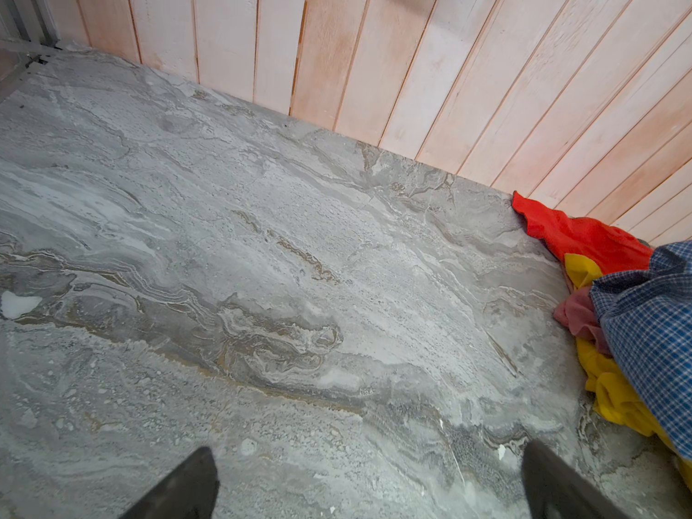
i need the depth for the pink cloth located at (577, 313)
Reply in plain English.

I'd say 380 millimeters.

